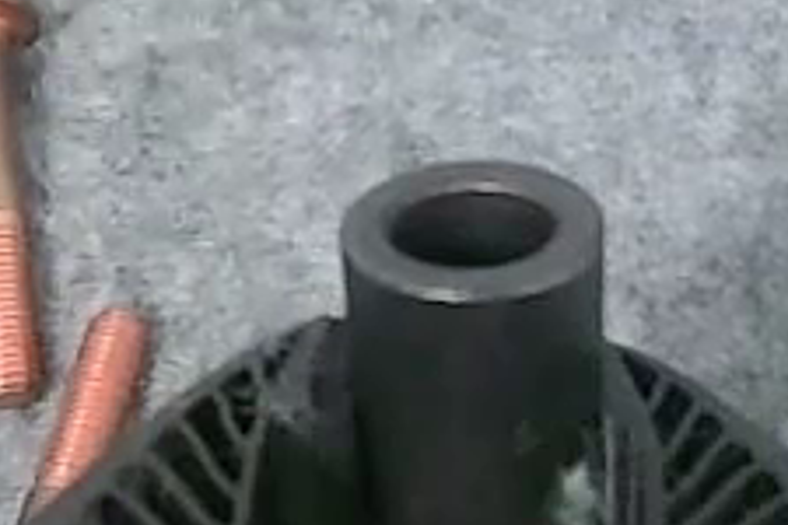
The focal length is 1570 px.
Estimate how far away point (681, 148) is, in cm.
26.6
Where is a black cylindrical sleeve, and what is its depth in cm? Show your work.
Position in the image: (471, 432)
Edges: (360, 423), (601, 416)
Size in pixels = sqrt((601 - 360)**2 + (423 - 416)**2) = 241 px
Real size ~ 1.8 cm
Distance from the camera = focal length * real size / size in pixels = 1570 * 1.8 / 241 = 11.7 cm
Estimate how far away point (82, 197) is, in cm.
26.2
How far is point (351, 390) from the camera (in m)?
0.121
